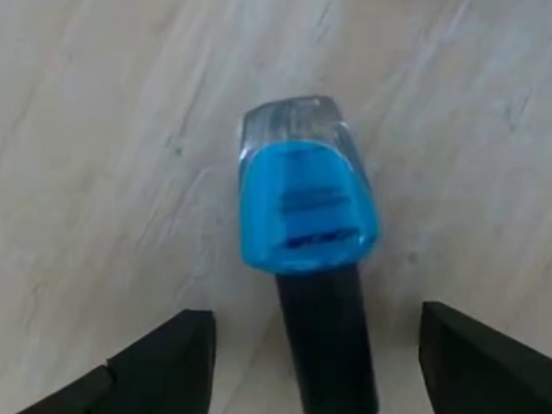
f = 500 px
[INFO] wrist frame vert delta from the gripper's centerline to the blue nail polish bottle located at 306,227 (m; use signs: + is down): -0.026
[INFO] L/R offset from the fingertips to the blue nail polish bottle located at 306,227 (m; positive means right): -0.003
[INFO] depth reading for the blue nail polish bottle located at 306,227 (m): 0.088
